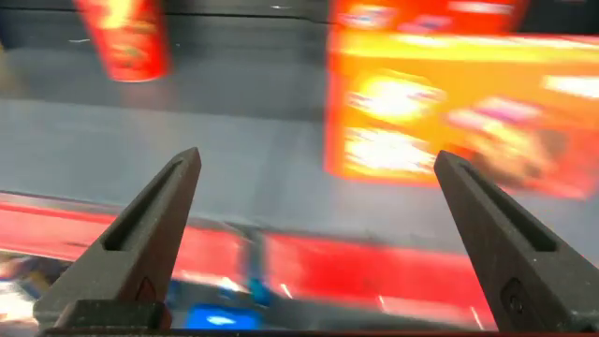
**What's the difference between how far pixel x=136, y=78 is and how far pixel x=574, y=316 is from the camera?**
11.5in

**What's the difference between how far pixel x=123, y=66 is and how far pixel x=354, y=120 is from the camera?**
5.9in

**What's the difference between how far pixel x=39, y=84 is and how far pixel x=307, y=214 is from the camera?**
6.0in

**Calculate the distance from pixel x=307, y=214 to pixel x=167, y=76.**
10.3in

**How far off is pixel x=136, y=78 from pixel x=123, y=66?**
0.7in

